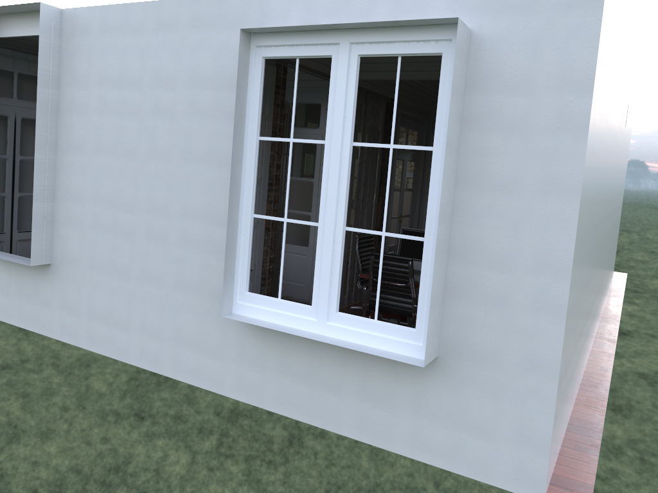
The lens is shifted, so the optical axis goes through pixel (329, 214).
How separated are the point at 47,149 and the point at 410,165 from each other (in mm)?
5330

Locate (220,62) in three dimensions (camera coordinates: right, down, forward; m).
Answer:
(-0.82, -1.14, 4.26)

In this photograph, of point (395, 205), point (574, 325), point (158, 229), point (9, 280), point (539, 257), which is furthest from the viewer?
point (395, 205)

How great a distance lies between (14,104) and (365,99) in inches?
161

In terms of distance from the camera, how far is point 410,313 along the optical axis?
212 inches

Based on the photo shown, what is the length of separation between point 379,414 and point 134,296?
91.0 inches

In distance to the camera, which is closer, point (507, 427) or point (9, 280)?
point (507, 427)

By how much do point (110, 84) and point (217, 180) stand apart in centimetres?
141

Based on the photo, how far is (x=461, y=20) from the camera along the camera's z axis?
10.4 ft

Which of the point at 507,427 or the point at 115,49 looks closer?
the point at 507,427

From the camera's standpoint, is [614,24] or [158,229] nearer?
[614,24]

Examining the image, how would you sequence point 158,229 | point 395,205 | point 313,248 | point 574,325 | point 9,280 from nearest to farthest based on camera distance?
point 574,325 < point 158,229 < point 9,280 < point 313,248 < point 395,205

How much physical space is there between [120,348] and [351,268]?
327 centimetres

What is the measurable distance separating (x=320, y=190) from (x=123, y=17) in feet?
10.6

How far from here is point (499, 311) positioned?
10.9 feet

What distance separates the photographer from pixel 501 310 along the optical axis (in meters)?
3.33

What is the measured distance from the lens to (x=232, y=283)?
161 inches

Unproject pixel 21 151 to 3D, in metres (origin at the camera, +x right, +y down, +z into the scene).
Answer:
(-3.78, -0.77, 6.99)

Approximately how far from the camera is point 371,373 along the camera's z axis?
375cm

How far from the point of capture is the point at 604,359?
6037 millimetres

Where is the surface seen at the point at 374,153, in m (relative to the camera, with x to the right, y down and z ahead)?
(0.61, -0.82, 7.61)

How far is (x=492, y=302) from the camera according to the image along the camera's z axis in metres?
3.35

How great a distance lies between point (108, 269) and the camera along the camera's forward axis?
492 centimetres
